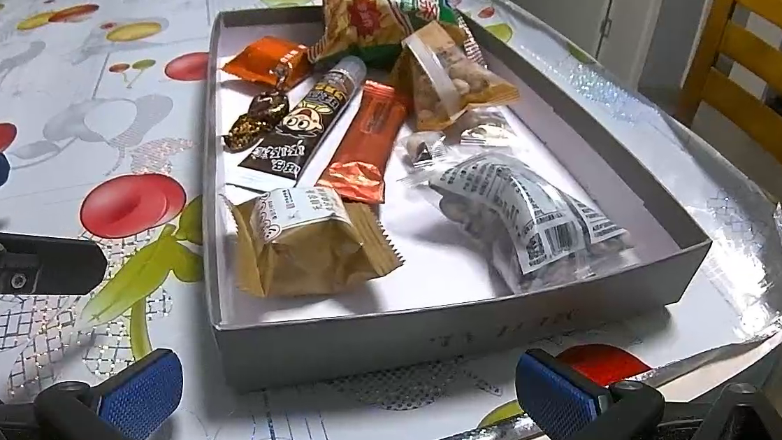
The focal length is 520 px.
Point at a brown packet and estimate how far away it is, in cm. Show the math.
Position in the image: (300, 247)
Opposite edges: (236, 250), (385, 233)
Apparent size = sqrt((385 - 236)^2 + (250 - 233)^2) = 150 px
Actual size ≈ 5.6 cm
Distance from the camera = focal length * actual size / apparent size = 520 * 5.6 / 150 = 19.4 cm
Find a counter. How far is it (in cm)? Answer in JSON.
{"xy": [75, 84], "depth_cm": 35.1}
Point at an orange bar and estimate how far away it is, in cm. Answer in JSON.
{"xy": [364, 140], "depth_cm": 26.4}
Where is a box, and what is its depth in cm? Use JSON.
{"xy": [452, 343], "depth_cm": 16.8}
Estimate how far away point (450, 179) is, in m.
0.217
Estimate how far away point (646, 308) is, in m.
0.187
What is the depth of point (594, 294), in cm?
17.0
